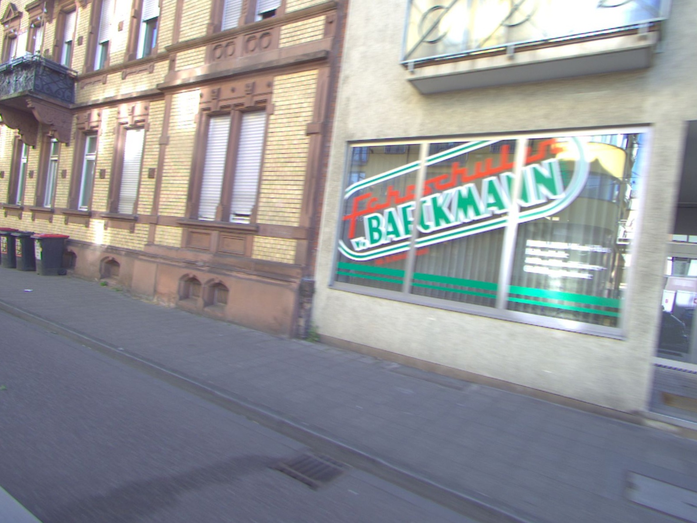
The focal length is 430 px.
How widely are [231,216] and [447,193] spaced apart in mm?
4561

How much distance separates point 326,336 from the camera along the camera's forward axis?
7.02m

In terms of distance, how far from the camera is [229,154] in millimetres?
8615

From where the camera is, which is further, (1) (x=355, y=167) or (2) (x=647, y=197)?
(1) (x=355, y=167)

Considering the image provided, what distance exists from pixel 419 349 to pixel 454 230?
1.77m

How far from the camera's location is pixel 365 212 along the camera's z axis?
22.4 ft

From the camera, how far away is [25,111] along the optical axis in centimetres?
1368

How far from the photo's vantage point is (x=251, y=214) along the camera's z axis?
26.3ft

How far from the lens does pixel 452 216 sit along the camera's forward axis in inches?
235

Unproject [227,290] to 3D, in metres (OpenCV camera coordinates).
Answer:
(-2.32, 0.54, 8.42)

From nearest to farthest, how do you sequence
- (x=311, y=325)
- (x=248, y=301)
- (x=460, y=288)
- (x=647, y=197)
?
(x=647, y=197), (x=460, y=288), (x=311, y=325), (x=248, y=301)

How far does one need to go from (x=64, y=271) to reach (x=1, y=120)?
7.36 m

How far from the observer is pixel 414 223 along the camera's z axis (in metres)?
6.29

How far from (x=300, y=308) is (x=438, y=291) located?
2.32m

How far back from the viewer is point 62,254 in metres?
12.3

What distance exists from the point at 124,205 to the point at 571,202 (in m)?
10.4

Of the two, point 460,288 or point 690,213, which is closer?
point 460,288

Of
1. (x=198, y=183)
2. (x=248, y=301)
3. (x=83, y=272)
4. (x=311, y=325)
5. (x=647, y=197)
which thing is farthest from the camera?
(x=83, y=272)

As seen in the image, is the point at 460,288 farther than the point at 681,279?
No

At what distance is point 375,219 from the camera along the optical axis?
6.72 meters

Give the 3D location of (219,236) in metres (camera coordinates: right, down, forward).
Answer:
(-2.49, -0.46, 8.50)

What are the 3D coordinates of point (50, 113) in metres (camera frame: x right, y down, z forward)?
(-8.20, -3.92, 12.42)

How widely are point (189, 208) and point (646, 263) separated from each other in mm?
8040
